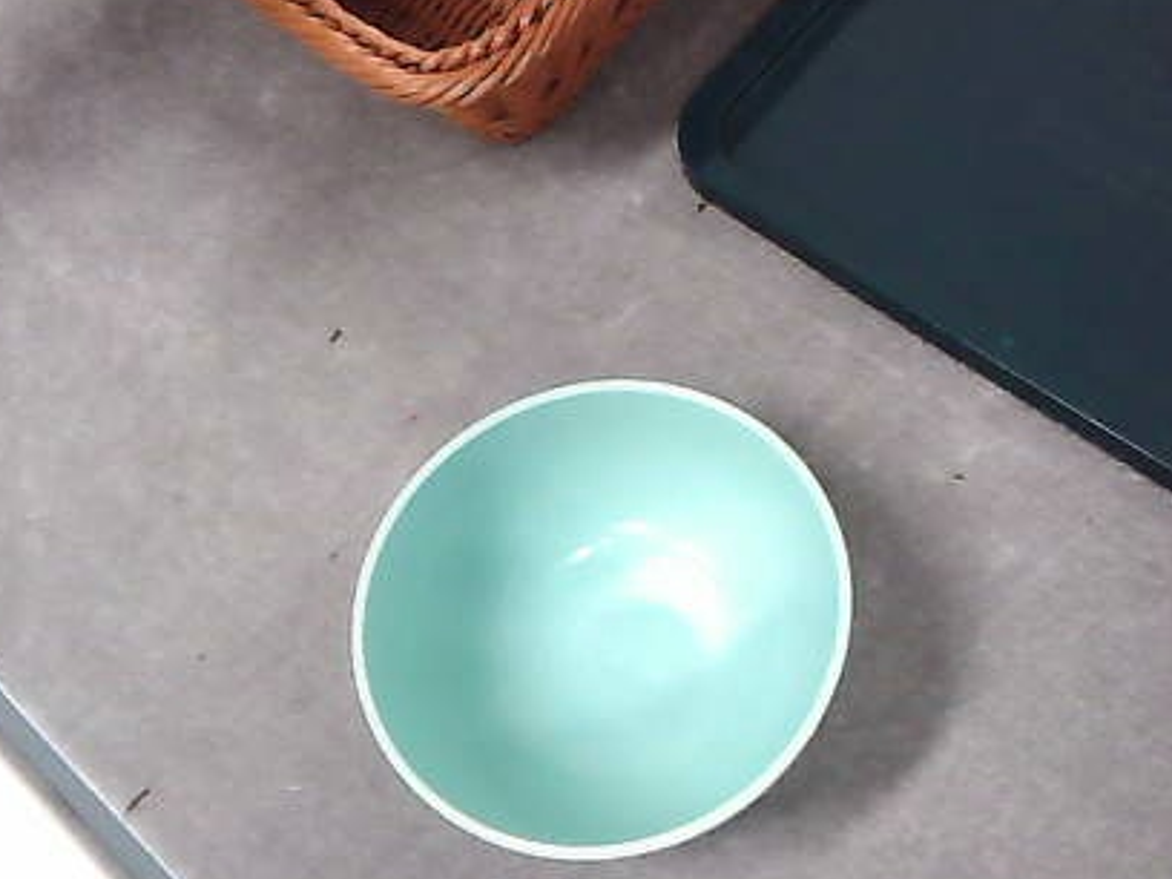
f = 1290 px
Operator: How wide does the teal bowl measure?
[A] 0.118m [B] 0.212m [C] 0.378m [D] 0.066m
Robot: [A]
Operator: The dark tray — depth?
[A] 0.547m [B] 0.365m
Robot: [B]
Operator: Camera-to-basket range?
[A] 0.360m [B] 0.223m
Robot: [A]
